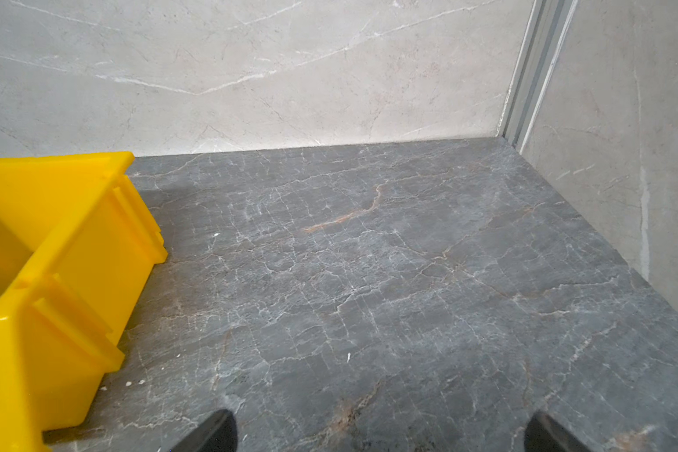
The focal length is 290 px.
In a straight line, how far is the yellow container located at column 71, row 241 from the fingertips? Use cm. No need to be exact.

19

